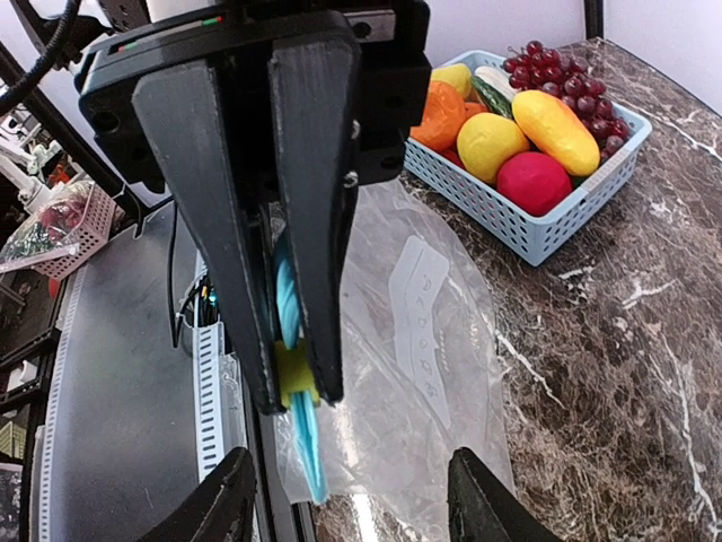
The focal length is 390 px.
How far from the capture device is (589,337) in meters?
0.306

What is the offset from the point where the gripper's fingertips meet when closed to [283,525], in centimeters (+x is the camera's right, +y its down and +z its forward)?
(-6.3, 18.5, 21.1)

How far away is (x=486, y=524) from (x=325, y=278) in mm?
60

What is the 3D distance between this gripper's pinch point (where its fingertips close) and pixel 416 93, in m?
0.109

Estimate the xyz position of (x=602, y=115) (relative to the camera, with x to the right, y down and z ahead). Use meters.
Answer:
(0.271, -0.167, 0.330)

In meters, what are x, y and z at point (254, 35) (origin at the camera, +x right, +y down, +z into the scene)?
(-0.022, -0.054, 0.076)

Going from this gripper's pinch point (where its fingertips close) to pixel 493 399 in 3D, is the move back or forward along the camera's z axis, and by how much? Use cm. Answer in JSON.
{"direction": "forward", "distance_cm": 21.6}

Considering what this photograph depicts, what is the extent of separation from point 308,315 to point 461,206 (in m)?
0.385

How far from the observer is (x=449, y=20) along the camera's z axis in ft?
1.837

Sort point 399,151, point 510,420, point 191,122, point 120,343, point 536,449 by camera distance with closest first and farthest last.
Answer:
1. point 191,122
2. point 399,151
3. point 536,449
4. point 510,420
5. point 120,343

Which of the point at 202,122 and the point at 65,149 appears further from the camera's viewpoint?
the point at 65,149

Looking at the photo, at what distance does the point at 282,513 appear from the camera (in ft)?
1.026

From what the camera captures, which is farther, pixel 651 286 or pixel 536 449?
pixel 651 286

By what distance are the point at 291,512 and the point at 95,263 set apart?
26.14 inches

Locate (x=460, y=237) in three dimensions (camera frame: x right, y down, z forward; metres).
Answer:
(0.122, -0.038, 0.417)

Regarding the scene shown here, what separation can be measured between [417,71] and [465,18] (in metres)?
0.628

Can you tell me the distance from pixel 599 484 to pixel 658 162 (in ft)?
1.271

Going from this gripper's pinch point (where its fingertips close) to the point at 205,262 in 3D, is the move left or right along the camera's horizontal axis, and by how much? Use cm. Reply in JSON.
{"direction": "left", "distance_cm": 2.9}

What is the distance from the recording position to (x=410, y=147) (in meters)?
0.438

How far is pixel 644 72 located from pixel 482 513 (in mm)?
721

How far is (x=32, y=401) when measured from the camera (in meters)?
0.534

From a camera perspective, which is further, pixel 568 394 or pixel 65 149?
pixel 65 149

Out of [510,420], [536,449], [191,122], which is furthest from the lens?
[510,420]

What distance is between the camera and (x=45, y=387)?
53.1 cm

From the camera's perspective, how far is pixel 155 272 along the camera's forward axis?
1.931ft

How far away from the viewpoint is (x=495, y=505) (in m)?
0.064

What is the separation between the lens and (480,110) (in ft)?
1.383
